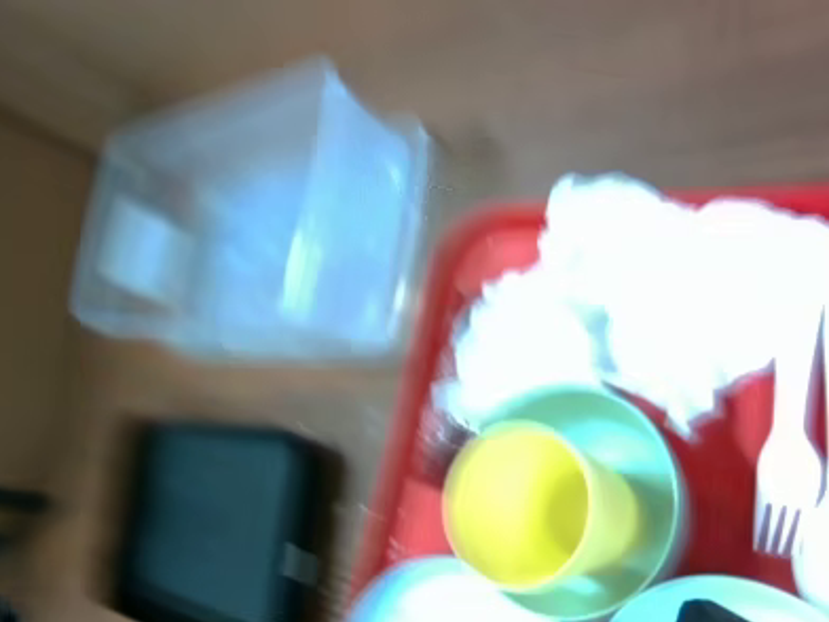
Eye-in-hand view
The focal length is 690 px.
How wide must the gripper open to fit around the cup located at (542, 506) in centimeters?
8.4 cm.
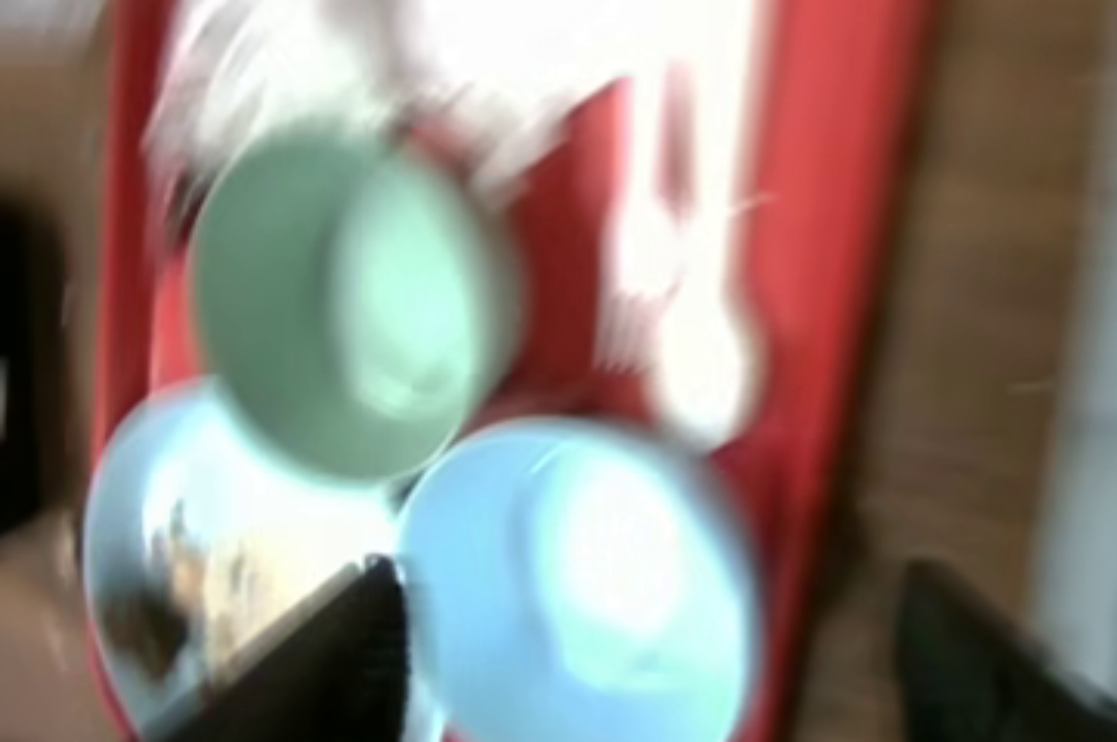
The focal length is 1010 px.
How wide must the gripper open to fit around the bowl located at (354, 267) in centimeters?
11.6 cm.
